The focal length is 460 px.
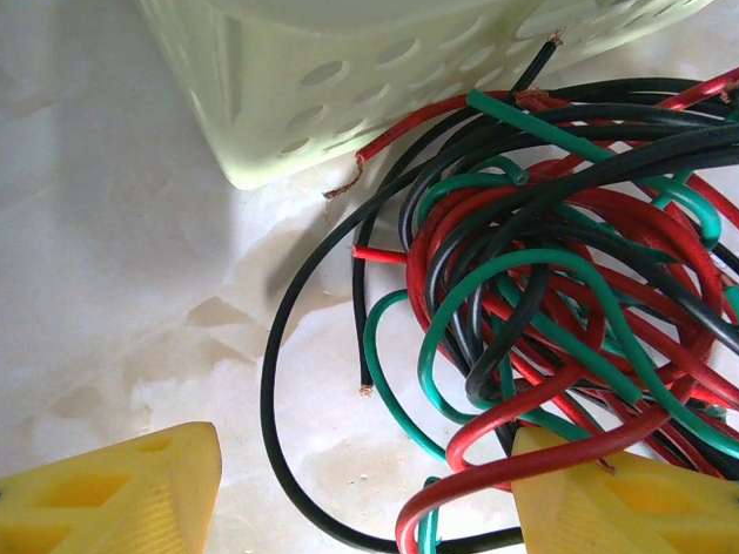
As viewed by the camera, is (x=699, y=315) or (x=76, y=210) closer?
(x=699, y=315)

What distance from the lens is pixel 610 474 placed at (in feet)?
0.23

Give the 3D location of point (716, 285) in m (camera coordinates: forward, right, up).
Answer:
(0.086, 0.064, -0.002)

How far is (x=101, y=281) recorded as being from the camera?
0.367ft

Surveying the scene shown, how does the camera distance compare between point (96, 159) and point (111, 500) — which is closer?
point (111, 500)

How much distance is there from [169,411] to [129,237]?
0.146 ft

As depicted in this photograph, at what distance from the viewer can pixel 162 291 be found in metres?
0.12

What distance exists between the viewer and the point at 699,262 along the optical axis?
8.6 cm

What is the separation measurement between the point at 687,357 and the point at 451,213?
0.05 metres

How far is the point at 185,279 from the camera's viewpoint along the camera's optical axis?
0.385ft

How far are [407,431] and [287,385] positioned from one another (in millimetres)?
33

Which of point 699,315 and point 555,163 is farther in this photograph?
point 555,163

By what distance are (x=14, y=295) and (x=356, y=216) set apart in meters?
0.09

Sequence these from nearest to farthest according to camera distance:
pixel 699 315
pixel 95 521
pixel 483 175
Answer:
pixel 95 521
pixel 699 315
pixel 483 175

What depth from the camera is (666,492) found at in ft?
0.23

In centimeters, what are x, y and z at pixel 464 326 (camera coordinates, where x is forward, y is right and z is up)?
(9.5, 1.9, -1.0)

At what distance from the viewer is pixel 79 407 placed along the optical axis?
10.6cm

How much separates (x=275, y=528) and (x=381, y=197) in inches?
3.49

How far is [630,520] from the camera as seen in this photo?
0.06m

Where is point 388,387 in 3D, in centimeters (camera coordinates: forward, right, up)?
(11.5, 0.5, -2.8)

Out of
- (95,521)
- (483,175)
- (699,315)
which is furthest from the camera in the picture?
(483,175)

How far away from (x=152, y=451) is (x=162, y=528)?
0.043ft

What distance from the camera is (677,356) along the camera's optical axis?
0.08 metres
